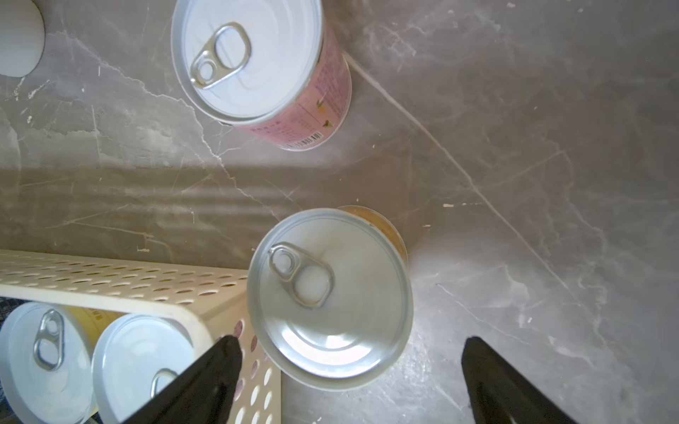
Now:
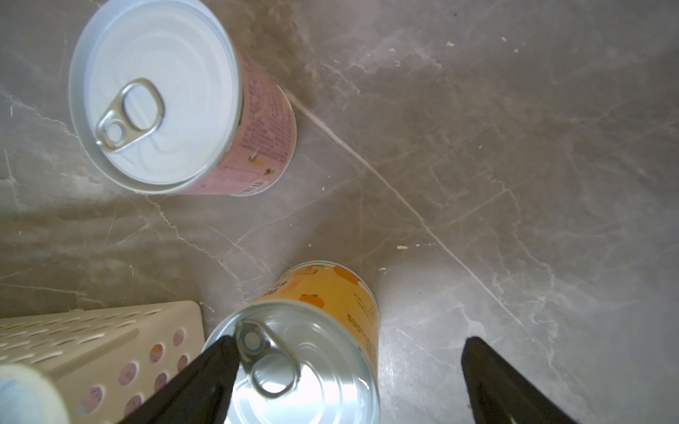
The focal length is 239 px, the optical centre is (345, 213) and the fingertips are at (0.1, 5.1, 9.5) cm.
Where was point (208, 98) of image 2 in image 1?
[292, 39]
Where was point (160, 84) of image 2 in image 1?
[248, 28]
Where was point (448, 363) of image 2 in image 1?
[487, 321]
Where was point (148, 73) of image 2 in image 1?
[238, 17]
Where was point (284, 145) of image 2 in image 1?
[342, 100]
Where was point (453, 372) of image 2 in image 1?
[492, 332]
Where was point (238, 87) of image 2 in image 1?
[320, 28]
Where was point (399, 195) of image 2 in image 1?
[448, 154]
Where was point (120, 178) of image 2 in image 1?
[208, 110]
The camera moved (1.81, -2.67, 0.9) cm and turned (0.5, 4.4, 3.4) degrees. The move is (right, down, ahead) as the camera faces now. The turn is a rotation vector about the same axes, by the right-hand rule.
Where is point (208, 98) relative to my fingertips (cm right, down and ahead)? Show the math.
Match in image 1: (292, 39)
Lens distortion: small, but non-square pixels can throw off triangulation
Estimated depth ≈ 9.3 cm
Right of the camera ≈ -5.4 cm
Down from the camera ≈ -4.2 cm
From the fingertips = (right, down, depth) - fingertips = (-5.4, -4.2, 9.3) - (0.1, 5.1, 9.5) = (-5.5, -9.3, -0.2) cm
Between the fingers? no
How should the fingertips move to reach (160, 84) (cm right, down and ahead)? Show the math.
Match in image 1: (248, 28)
Lens distortion: small
Without the rotation = (248, 28) rotated by (-0.5, -4.4, -3.4) degrees = (215, 31)
Shift in x = 215 - 160 = 55 px
Pixels from centre = 215 - 345 = -130 px
Depth = (focal length × move right - pixels from centre × move ahead) / shift = (239 × 1.81 - (-130) × 0.9) / 55 = (432.59 - (-117)) / 55 = 549.59 / 55 = 10.0 cm
Right of the camera ≈ -7.8 cm
Down from the camera ≈ -5.0 cm
From the fingertips = (right, down, depth) - fingertips = (-7.8, -5.0, 10.0) - (0.1, 5.1, 9.5) = (-7.9, -10.1, 0.5) cm
Between the fingers? no
